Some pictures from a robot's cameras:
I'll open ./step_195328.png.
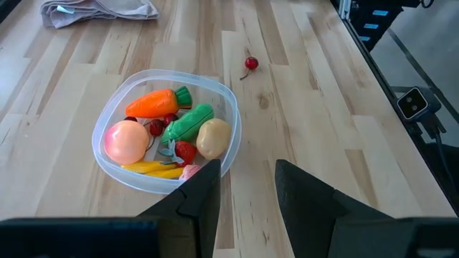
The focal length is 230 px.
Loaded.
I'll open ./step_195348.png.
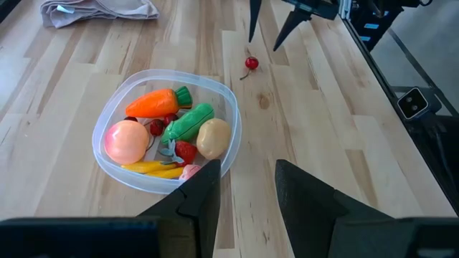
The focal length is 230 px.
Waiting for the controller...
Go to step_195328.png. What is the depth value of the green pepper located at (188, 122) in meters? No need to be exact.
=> 0.32m
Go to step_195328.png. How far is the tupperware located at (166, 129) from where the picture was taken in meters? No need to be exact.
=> 0.31m
